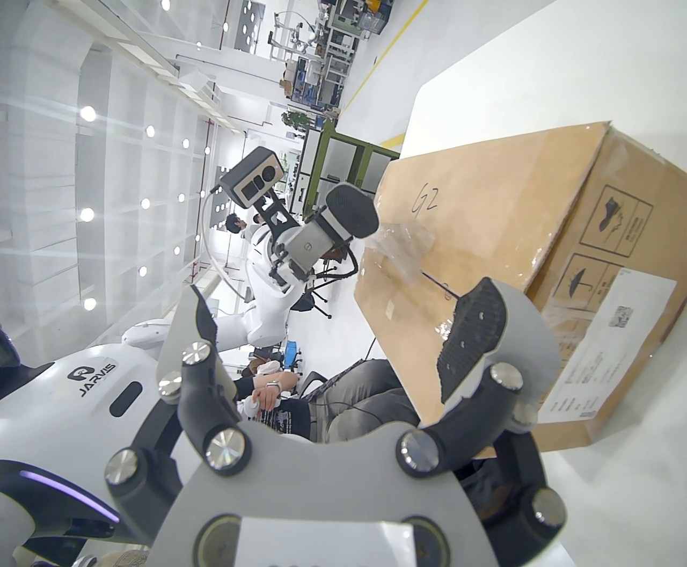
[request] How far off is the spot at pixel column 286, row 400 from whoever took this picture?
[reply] 1.064 metres
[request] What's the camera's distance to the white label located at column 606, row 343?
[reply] 0.171 metres
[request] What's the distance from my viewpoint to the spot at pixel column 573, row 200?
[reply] 0.126 metres
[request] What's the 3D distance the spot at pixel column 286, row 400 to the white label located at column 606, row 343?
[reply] 1.101 metres
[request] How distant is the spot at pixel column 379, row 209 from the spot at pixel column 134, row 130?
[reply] 6.015 metres
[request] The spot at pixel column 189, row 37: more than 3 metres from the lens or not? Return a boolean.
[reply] True
